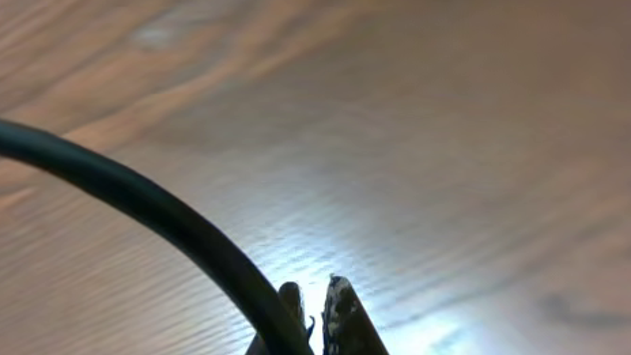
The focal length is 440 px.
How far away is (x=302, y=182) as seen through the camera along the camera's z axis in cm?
24.5

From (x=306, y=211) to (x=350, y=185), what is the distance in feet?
0.093

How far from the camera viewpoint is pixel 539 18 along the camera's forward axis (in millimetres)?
222

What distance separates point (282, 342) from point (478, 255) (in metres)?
0.206

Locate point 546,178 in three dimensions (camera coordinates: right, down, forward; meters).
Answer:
(0.124, 0.001, 0.239)

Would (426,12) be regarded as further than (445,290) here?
No

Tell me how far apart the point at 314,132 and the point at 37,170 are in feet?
0.533

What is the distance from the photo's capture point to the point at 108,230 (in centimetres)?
25.6

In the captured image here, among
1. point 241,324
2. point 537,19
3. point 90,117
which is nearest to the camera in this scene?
point 537,19

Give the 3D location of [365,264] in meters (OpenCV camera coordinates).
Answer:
(0.028, 0.049, 0.254)

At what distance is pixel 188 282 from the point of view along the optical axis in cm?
26.1

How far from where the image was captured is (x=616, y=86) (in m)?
0.228

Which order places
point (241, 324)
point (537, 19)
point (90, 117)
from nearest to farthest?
point (537, 19) → point (90, 117) → point (241, 324)

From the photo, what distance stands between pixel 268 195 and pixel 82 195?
0.358ft

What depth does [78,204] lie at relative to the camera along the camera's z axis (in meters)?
0.254

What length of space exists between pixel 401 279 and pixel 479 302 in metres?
0.046

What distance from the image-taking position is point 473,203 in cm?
24.4

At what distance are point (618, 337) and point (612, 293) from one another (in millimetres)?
28

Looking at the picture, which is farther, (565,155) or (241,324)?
(241,324)

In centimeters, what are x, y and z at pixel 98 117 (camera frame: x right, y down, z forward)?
(-12.2, -3.4, 24.2)

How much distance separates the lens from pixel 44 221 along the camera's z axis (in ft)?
0.842

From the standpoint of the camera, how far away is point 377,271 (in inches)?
10.01

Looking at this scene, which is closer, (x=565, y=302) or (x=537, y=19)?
(x=537, y=19)
